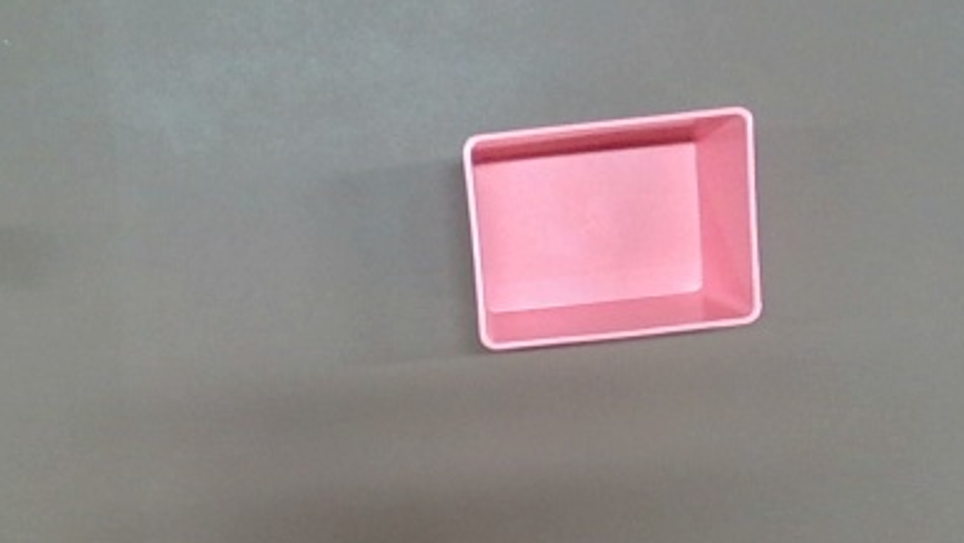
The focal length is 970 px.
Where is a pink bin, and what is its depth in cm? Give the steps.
Location: (614, 230)
Opposite edges: (473, 243), (753, 215)
Apparent size = √((753 - 473)² + (243 - 215)²) = 281 px
Physical size ≈ 15.2 cm
Distance = focal length · physical size / apparent size = 970 · 15.2 / 281 = 52.5 cm
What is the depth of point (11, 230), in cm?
56.2
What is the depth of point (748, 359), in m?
0.565
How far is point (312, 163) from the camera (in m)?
0.551
